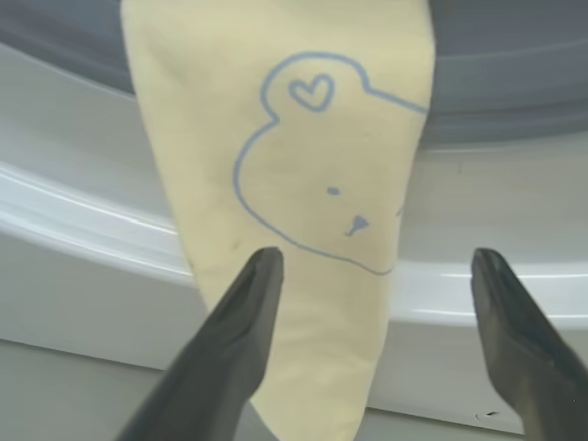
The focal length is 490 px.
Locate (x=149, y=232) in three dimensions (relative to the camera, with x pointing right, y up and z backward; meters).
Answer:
(-0.052, -0.004, -0.192)

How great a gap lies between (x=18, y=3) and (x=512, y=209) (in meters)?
0.143

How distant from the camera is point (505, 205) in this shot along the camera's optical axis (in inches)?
5.50

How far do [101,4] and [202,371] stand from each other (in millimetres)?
91

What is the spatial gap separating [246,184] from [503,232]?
0.273ft

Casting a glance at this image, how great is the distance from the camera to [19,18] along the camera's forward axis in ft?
0.428

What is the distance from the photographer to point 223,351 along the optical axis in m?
0.080

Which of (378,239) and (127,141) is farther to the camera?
(127,141)

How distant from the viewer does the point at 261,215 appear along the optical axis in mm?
130

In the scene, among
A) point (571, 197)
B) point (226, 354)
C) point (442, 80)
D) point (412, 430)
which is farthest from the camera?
point (412, 430)

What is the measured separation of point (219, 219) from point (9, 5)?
0.073m

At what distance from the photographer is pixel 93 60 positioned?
0.137 metres

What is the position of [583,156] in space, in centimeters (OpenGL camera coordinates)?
(7.5, 1.6, -11.6)

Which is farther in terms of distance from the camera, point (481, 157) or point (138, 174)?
point (138, 174)

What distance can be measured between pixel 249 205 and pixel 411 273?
0.243 ft

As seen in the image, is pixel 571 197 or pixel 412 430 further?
pixel 412 430

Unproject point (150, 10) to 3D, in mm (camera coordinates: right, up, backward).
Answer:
(-29, 44, -104)

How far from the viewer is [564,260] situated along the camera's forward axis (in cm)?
14.9

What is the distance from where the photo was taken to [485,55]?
9.8 centimetres

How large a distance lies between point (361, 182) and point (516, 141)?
42 millimetres

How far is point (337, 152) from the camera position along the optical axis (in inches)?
4.43

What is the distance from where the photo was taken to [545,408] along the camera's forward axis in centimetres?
6.5

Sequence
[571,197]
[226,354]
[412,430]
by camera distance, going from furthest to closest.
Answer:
[412,430], [571,197], [226,354]
